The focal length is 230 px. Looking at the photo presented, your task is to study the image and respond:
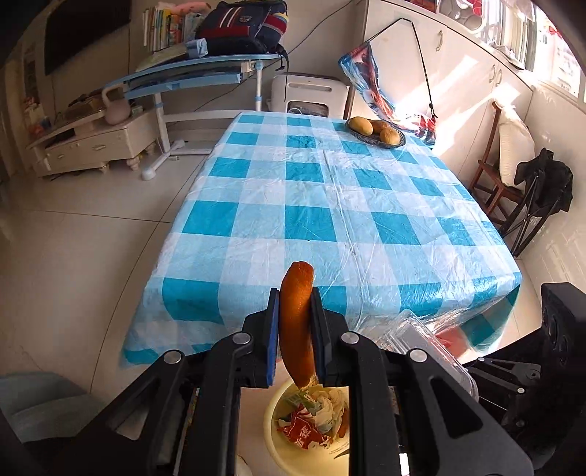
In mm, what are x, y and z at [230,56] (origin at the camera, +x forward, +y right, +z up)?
(552, -205, 603)

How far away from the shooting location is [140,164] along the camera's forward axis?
3.608 feet

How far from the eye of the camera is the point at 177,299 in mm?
176

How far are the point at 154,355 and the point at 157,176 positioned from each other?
1.080 m

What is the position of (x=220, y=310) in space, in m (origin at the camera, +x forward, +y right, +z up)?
(0.180, -0.061, -0.062)

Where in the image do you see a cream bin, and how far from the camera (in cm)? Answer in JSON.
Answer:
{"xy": [293, 425], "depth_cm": 34.2}

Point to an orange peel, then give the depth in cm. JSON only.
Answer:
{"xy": [297, 315], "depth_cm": 10.5}

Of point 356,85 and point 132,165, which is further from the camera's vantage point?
point 132,165

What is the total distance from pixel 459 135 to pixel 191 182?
4.836ft

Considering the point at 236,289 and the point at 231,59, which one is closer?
the point at 236,289

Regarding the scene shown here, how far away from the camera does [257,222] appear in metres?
0.242

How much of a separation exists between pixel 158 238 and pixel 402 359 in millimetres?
877

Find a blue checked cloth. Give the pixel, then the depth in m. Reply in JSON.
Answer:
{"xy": [330, 205], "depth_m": 0.274}

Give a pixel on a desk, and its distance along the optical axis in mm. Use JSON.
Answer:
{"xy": [190, 77], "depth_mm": 655}

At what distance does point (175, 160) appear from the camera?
1.136 metres

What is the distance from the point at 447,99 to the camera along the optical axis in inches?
30.80

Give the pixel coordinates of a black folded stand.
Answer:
[538,205]

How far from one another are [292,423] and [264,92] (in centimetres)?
128.8

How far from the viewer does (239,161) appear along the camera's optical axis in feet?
1.087

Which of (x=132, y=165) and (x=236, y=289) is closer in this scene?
(x=236, y=289)

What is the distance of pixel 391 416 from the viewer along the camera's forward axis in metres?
0.039

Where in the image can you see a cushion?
[502, 161]

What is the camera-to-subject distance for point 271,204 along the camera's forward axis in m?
0.266
